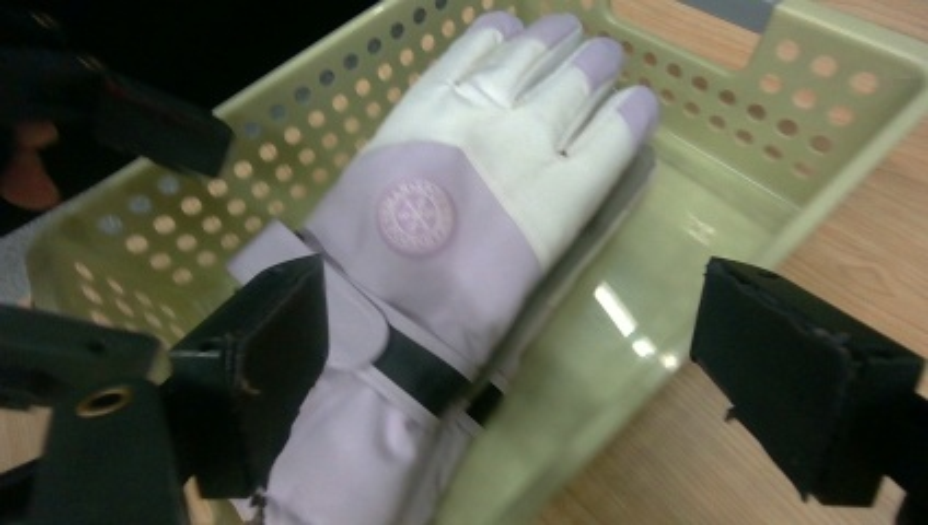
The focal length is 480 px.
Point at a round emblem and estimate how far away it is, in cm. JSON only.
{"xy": [416, 208], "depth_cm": 17.5}
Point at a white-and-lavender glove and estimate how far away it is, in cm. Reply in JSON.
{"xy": [456, 208], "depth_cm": 17.9}
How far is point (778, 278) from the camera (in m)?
0.084
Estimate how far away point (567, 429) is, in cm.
19.6
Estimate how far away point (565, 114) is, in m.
0.191
